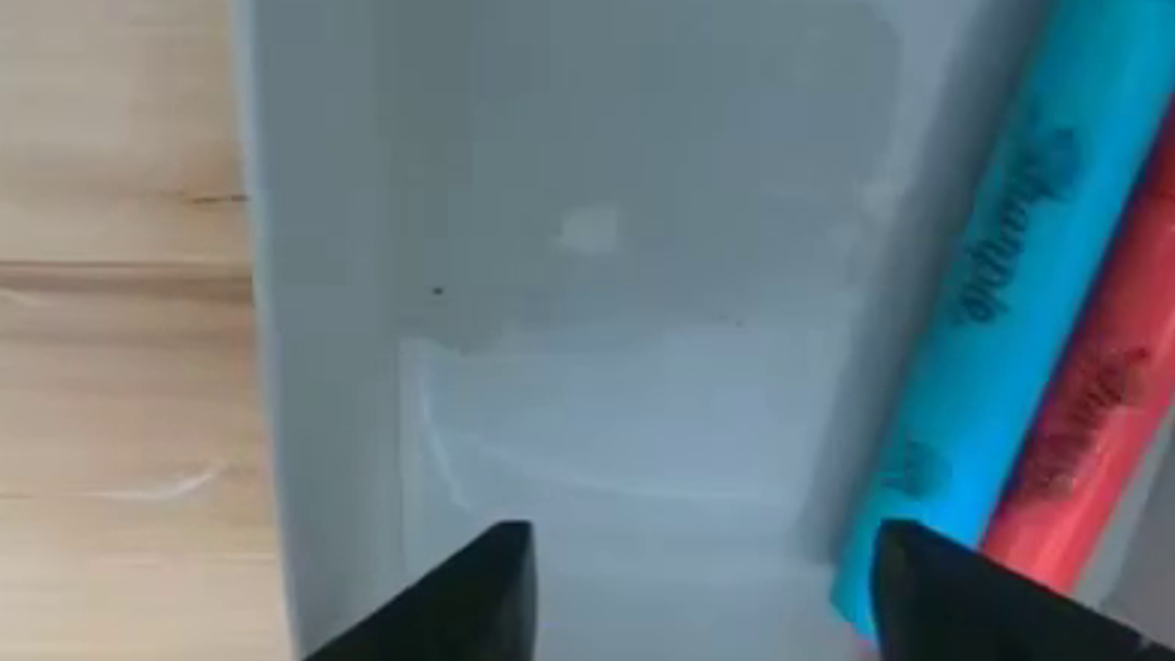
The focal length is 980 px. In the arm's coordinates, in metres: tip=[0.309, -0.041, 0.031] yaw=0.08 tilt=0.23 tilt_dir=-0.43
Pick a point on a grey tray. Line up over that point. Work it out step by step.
Grey tray: pixel (557, 304)
Where the gripper would land: (643, 421)
Offset right in the picture ≈ -0.013 m
Offset up in the picture ≈ 0.019 m
Picture right, in the arm's axes = (cos(yaw), sin(yaw)) = (cos(0.08), sin(0.08)) = (0.997, 0.080)
Picture up, in the arm's axes = (-sin(yaw), cos(yaw)) = (-0.080, 0.997)
Move = offset right × picture right + offset up × picture up = -0.013 × (0.997, 0.080) + 0.019 × (-0.080, 0.997) = (-0.014, 0.018) m
Goal = tip + move = (0.309, -0.041) + (-0.014, 0.018) = (0.295, -0.023) m
Length of the move = √((-0.014)² + 0.018²) = 0.023 m
Lined up before moving (within 0.02 m)? 0.023 ≥ 0.02, so no
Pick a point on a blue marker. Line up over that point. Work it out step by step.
Blue marker: pixel (1038, 244)
Where the gripper would land: (643, 421)
Offset right in the picture ≈ 0.048 m
Offset up in the picture ≈ 0.028 m
Picture right, in the arm's axes = (cos(yaw), sin(yaw)) = (cos(0.08), sin(0.08)) = (0.997, 0.080)
Picture up, in the arm's axes = (-sin(yaw), cos(yaw)) = (-0.080, 0.997)
Move = offset right × picture right + offset up × picture up = 0.048 × (0.997, 0.080) + 0.028 × (-0.080, 0.997) = (0.046, 0.032) m
Goal = tip + move = (0.309, -0.041) + (0.046, 0.032) = (0.355, -0.009) m
Length of the move = √(0.046² + 0.032²) = 0.056 m
Lined up before moving (within 0.02 m)? 0.056 ≥ 0.02, so no
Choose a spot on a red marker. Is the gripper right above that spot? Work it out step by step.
Red marker: pixel (1158, 304)
Where the gripper would land: (643, 421)
Offset right in the picture ≈ 0.065 m
Offset up in the picture ≈ 0.020 m
Picture right, in the arm's axes = (cos(yaw), sin(yaw)) = (cos(0.08), sin(0.08)) = (0.997, 0.080)
Picture up, in the arm's axes = (-sin(yaw), cos(yaw)) = (-0.080, 0.997)
Move = offset right × picture right + offset up × picture up = 0.065 × (0.997, 0.080) + 0.020 × (-0.080, 0.997) = (0.063, 0.025) m
Goal = tip + move = (0.309, -0.041) + (0.063, 0.025) = (0.372, -0.016) m
Length of the move = √(0.063² + 0.025²) = 0.068 m
Lined up (within 0.02 m)? 0.068 ≥ 0.02, so no
